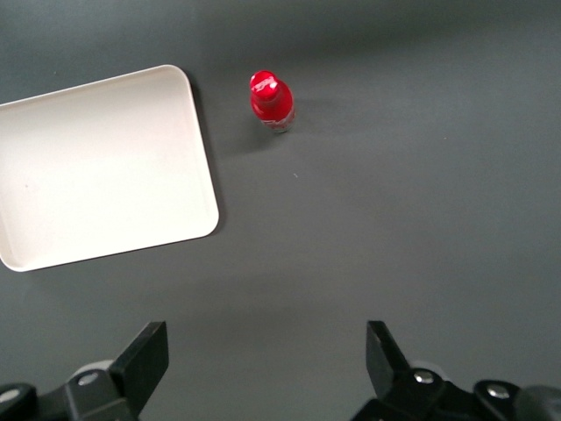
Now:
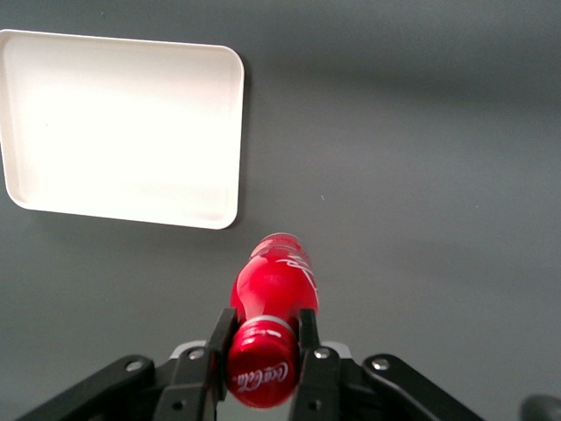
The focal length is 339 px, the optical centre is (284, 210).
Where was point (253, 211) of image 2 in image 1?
[235, 209]
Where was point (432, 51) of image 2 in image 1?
[351, 11]
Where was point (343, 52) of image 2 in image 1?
[272, 37]
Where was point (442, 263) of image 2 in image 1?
[433, 205]
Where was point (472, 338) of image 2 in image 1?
[493, 275]
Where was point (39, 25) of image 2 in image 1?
[4, 99]
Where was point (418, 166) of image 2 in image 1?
[375, 117]
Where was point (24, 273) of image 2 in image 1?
[34, 338]
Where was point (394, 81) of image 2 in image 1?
[326, 48]
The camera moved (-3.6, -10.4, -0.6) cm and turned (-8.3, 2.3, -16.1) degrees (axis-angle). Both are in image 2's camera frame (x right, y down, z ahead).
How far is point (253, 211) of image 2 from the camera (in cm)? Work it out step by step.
Match in image 1: (235, 209)
Lens distortion: small
Without the rotation = (235, 209) rotated by (8.3, -2.3, 16.1) degrees = (230, 144)
Parallax in y = 144 - 211 = -67 px
Pixels from centre = 144 - 210 = -66 px
Depth = (focal length * move down - pixels from centre * move ahead) / parallax = (339 * (-10.4) - (-66) * (-0.6)) / (-67) = (-3525.6 - 39.6) / (-67) = -3565.2 / (-67) = 53.2 cm
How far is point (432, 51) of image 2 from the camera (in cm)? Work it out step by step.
Match in image 1: (351, 11)
Lens distortion: small
Without the rotation = (351, 11) rotated by (8.3, -2.3, 16.1) degrees = (407, -30)
Parallax in y = -30 - 51 = -81 px
Pixels from centre = -30 - 210 = -240 px
Depth = (focal length * move down - pixels from centre * move ahead) / parallax = (339 * (-10.4) - (-240) * (-0.6)) / (-81) = (-3525.6 - 144) / (-81) = -3669.6 / (-81) = 45.3 cm
